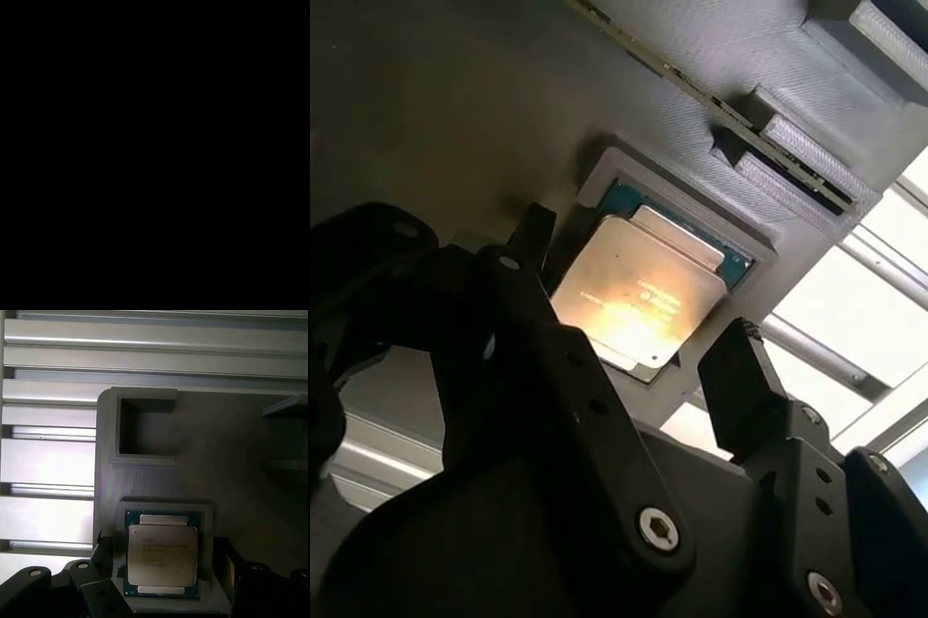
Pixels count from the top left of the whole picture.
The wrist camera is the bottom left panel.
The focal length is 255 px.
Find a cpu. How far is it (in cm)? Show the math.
Position in the image: (163, 557)
Edges: (164, 596), (167, 504)
Apparent size = √((167 − 164)² + (596 − 504)²) = 92 px
Physical size ≈ 5.8 cm
Distance from the camera = focal length × physical size ÷ apparent size = 255 × 5.8 ÷ 92 = 16.1 cm
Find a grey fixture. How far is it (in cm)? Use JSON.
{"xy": [233, 457], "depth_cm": 16.4}
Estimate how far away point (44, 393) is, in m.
0.171
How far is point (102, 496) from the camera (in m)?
0.165
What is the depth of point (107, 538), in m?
0.154
